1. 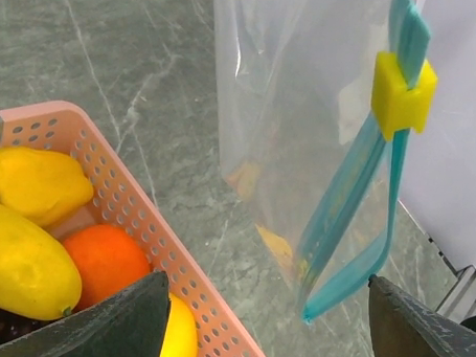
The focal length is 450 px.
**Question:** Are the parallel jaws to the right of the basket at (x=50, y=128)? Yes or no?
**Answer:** yes

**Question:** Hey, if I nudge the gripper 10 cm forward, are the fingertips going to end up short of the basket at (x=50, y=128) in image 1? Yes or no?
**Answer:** yes

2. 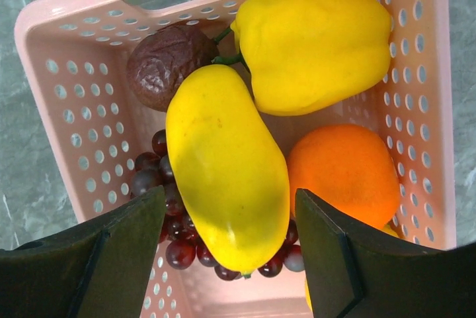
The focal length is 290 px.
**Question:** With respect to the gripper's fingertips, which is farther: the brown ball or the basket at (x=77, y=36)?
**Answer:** basket

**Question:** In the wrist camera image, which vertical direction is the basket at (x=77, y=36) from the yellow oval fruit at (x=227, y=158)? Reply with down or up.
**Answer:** up

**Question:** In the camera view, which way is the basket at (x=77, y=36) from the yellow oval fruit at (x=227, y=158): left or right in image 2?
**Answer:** left

